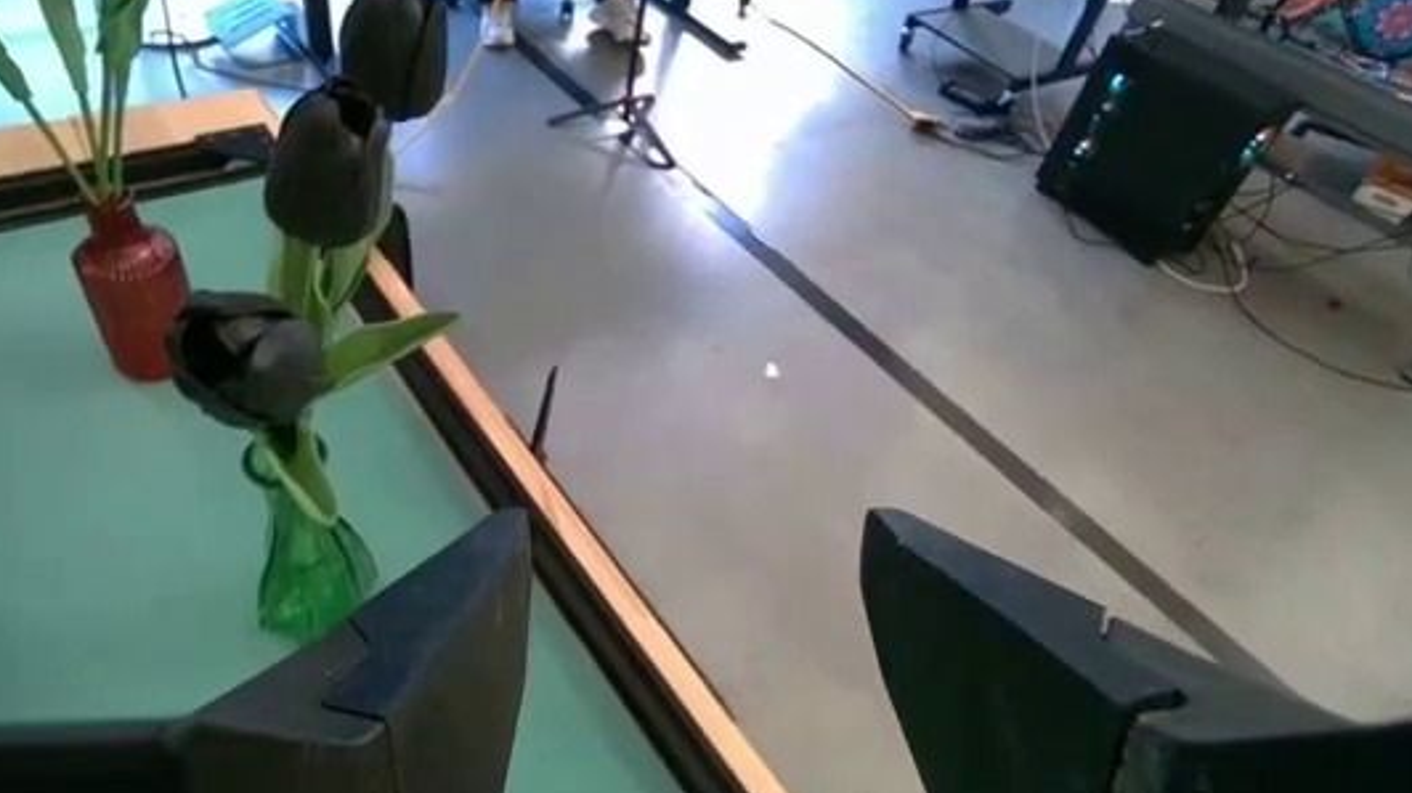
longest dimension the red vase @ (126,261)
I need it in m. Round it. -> 0.12 metres.
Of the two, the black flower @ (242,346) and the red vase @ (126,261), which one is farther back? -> The red vase.
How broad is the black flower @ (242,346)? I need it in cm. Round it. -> 3 centimetres.
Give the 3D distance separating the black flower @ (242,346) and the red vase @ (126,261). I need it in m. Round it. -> 0.40 metres.
